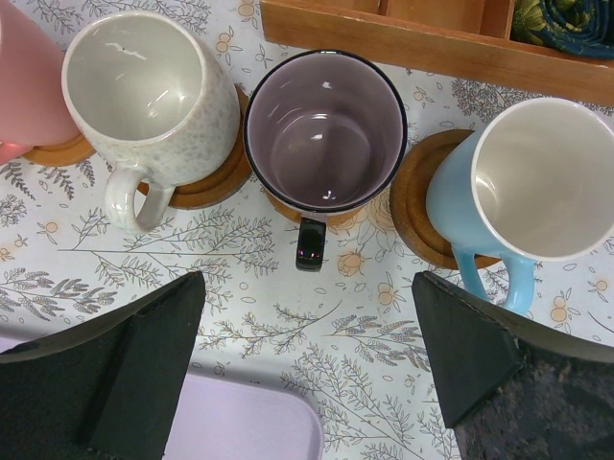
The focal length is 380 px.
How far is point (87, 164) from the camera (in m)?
0.291
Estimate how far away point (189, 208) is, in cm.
28.4
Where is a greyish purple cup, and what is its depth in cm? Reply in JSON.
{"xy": [324, 130], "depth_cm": 28.2}
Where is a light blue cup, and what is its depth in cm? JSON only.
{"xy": [536, 182], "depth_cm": 24.3}
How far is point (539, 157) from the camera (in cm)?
23.1
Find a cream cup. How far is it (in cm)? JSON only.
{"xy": [145, 81], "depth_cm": 25.2}
